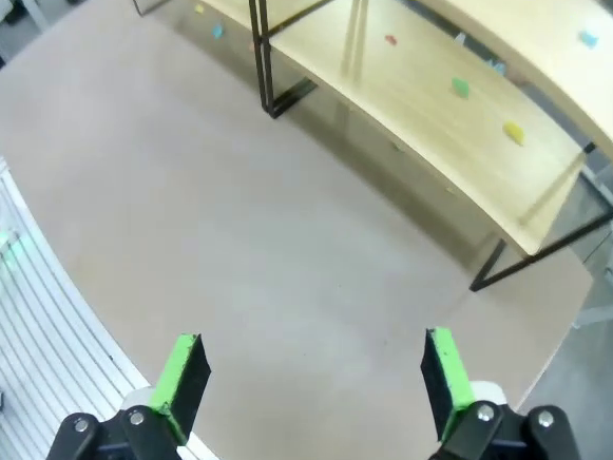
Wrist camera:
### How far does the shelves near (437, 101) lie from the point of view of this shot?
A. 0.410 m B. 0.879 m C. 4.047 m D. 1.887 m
A

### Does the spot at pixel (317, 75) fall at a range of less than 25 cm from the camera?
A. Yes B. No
B

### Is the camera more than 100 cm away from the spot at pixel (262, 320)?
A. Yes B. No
B

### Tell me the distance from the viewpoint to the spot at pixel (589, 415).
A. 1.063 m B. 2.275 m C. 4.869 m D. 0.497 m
A

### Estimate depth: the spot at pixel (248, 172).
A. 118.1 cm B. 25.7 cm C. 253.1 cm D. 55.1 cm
D

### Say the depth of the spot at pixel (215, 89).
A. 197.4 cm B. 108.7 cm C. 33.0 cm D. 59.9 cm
D

